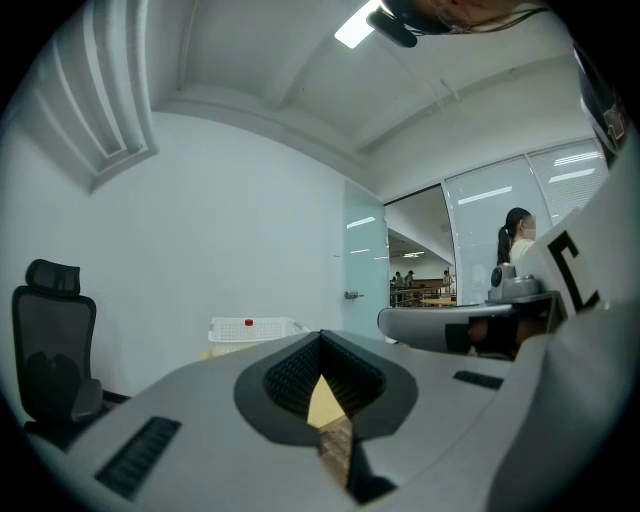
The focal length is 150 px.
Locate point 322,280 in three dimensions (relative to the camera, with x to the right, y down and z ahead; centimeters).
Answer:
(3.1, 23.7, 147.0)

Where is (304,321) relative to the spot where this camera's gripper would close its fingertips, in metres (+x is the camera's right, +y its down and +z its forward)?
(-0.143, 0.538, 1.197)

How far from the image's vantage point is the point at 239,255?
3.472 ft

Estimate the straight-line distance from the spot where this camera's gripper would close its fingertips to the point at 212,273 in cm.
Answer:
111.9

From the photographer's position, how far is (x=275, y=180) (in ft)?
4.205

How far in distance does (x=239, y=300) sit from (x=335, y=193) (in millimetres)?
1499

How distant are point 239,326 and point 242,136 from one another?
158.1 cm

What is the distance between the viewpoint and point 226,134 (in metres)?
1.024

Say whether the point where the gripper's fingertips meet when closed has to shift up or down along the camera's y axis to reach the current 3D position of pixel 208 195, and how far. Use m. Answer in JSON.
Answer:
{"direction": "up", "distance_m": 0.514}

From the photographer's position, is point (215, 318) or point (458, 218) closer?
point (215, 318)

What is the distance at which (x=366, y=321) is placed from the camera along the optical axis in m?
1.711

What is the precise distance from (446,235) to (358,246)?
3651 millimetres

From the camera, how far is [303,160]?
4.900 ft

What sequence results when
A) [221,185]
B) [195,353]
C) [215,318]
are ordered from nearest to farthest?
[215,318] < [195,353] < [221,185]

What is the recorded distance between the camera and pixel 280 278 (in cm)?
122.9

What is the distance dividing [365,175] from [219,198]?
2.432 meters

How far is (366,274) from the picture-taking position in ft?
5.891

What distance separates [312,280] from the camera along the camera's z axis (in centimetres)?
140.7

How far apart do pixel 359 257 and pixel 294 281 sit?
0.860m

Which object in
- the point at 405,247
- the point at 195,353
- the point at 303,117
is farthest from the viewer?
the point at 405,247

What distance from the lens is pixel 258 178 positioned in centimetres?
118.9

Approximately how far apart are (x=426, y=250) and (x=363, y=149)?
3.318 m

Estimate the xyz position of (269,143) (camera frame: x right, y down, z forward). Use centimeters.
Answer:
(-50.1, -113.8, 127.3)

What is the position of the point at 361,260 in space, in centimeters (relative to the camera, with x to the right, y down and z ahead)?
(50.4, 4.8, 177.3)

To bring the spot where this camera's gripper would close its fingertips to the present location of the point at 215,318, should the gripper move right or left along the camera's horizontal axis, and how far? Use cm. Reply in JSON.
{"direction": "left", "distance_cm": 43.7}

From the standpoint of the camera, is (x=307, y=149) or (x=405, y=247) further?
(x=405, y=247)
